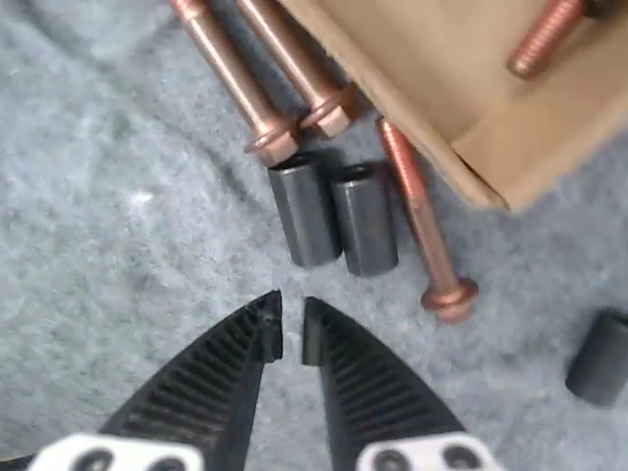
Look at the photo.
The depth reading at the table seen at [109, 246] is 160 mm.
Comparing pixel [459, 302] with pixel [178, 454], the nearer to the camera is pixel [178, 454].
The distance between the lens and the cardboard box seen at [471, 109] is 144 mm.
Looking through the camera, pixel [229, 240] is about 160 mm away.
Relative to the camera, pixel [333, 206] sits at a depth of 146 mm.
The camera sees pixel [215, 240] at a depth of 160 mm.
